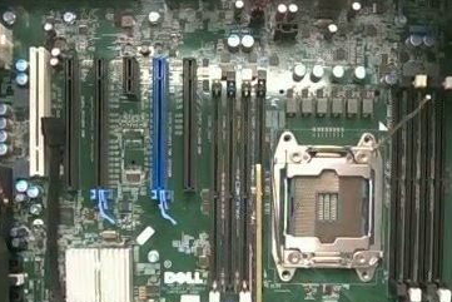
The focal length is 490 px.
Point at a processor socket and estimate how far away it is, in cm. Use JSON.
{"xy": [327, 187], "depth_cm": 34.3}
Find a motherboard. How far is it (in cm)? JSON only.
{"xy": [243, 140], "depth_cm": 34.2}
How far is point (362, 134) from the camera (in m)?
0.344
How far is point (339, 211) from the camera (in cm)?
34.4
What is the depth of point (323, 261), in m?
0.343
